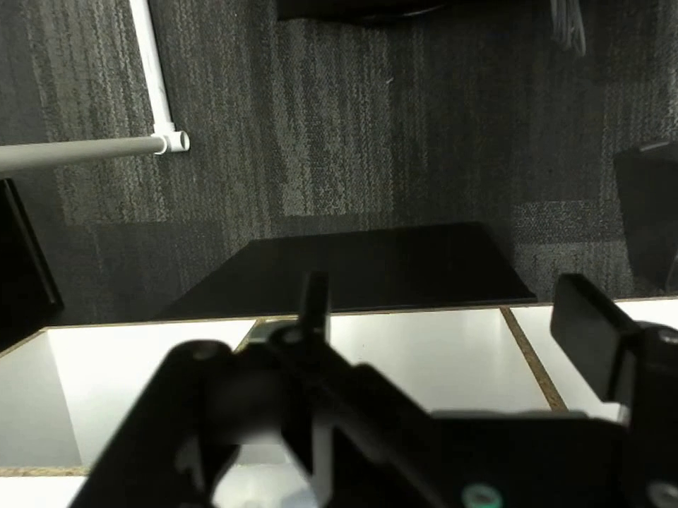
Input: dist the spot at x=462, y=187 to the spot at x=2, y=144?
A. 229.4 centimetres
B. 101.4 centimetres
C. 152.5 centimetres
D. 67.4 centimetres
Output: B.
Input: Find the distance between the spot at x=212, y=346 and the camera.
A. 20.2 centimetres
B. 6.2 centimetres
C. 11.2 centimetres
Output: C.
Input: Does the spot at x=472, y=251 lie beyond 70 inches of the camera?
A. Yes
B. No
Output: B.
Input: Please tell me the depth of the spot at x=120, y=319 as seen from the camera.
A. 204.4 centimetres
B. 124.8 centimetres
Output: B.
